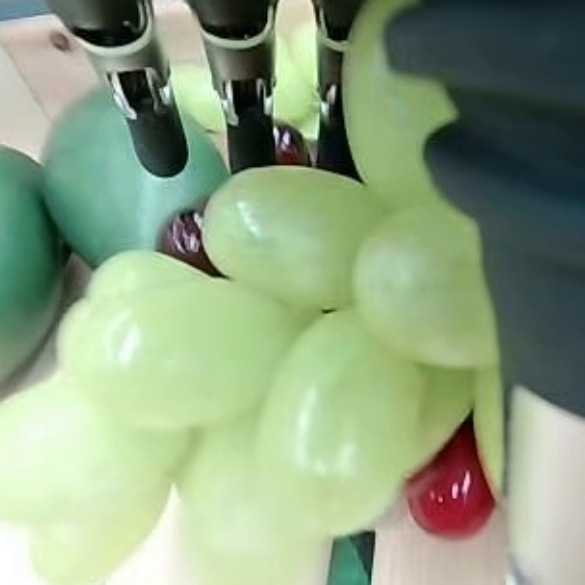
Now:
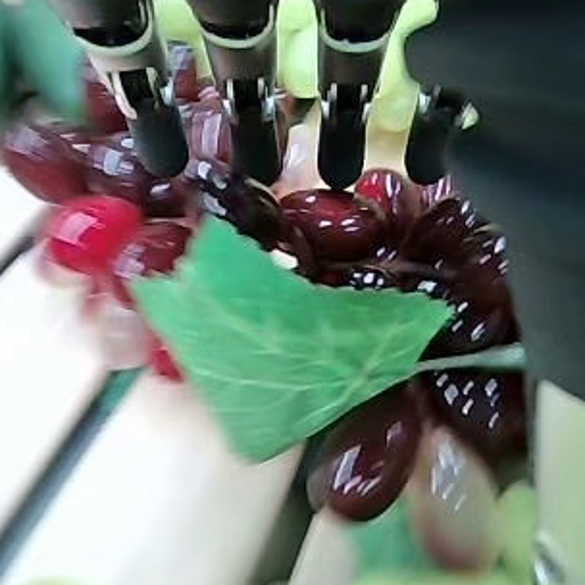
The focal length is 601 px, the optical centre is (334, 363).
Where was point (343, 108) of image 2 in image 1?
on the gripper
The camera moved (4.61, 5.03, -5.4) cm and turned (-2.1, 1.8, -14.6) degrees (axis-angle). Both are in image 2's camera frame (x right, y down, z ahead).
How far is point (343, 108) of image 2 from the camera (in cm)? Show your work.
In image 1: it moves with the camera, so can't triangulate
Depth by eye ≈ 16.1 cm
